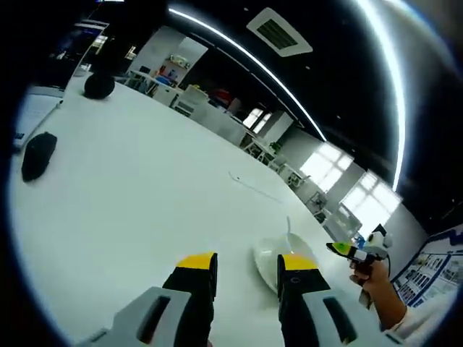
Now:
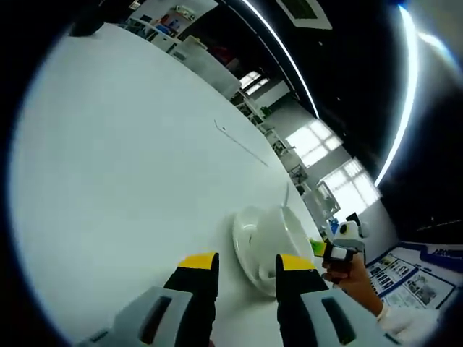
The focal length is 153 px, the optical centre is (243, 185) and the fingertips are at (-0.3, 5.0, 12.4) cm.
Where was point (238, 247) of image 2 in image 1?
[261, 271]
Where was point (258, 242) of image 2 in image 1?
[274, 264]
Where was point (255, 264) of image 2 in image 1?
[275, 280]
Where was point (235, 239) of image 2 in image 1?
[258, 266]
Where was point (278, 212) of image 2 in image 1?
[285, 239]
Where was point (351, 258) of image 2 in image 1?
[372, 262]
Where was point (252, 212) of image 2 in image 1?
[267, 242]
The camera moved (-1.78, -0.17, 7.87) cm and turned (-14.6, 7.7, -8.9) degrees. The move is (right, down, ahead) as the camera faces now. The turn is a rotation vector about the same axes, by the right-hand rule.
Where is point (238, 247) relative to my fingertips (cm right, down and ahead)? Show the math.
Same point in image 1: (261, 271)
Lens distortion: too large to triangulate
Estimated depth ~ 17.0 cm
Right of the camera ~ -0.6 cm
Down from the camera ~ 7.2 cm
Offset = (right, down, depth) - fingertips = (-0.6, 7.2, 17.0) - (-0.3, 5.0, 12.4) = (-0.3, 2.2, 4.6) cm
Would closing now pinch that exact spot? no
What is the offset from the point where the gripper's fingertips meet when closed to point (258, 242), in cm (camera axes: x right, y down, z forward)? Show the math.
Same point in image 1: (274, 264)
Lens distortion: too large to triangulate
Estimated depth ~ 17.8 cm
Right of the camera ~ 1.8 cm
Down from the camera ~ 7.0 cm
Offset = (right, down, depth) - fingertips = (1.8, 7.0, 17.8) - (-0.3, 5.0, 12.4) = (2.1, 2.0, 5.4) cm
Would closing now pinch that exact spot? no
